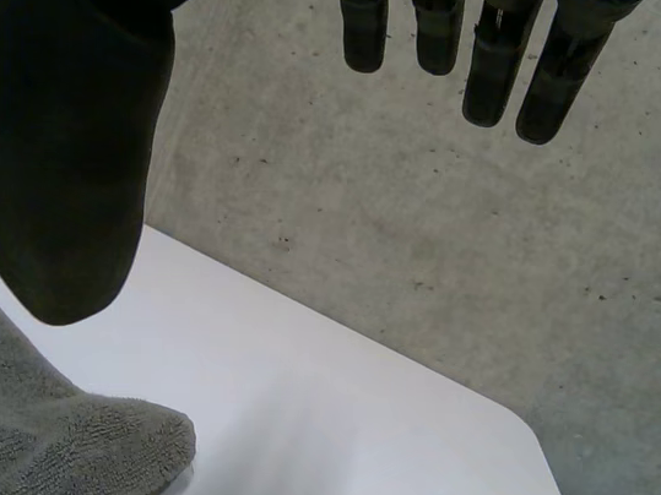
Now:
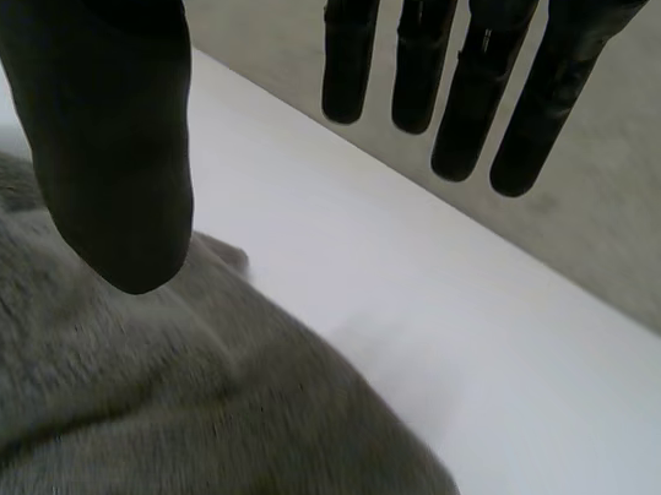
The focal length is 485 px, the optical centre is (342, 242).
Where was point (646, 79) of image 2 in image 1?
[347, 131]
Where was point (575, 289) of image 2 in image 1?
[316, 318]
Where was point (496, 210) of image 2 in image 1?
[241, 252]
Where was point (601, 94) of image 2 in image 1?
[315, 145]
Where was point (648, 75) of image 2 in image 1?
[348, 128]
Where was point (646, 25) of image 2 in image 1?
[341, 87]
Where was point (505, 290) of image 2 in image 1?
[245, 331]
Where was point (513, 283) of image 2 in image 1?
[253, 322]
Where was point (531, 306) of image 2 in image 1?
[269, 342]
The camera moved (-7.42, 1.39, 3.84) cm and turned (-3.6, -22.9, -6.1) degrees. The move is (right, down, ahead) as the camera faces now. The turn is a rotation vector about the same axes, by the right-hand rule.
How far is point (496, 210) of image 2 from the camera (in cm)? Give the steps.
In image 1: (241, 252)
Lens distortion: small
Corrected for the turn = (241, 252) rotated by (3.6, 22.9, 6.1) degrees = (438, 221)
Parallax in x = 438 - 496 = -58 px
Pixels from centre = 438 - 342 = 96 px
Depth = (focal length * move right - pixels from centre * move ahead) / parallax = (485 * (-7.42) - 96 * 3.84) / (-58) = (-3598.7 - 368.64) / (-58) = -3967.34 / (-58) = 68.4 cm
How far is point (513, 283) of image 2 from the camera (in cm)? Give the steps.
In image 1: (253, 322)
Lens distortion: small
Corrected for the turn = (253, 322) rotated by (3.6, 22.9, 6.1) degrees = (443, 291)
Parallax in x = 443 - 513 = -70 px
Pixels from centre = 443 - 342 = 101 px
Depth = (focal length * move right - pixels from centre * move ahead) / parallax = (485 * (-7.42) - 101 * 3.84) / (-70) = (-3598.7 - 387.84) / (-70) = -3986.54 / (-70) = 57.0 cm
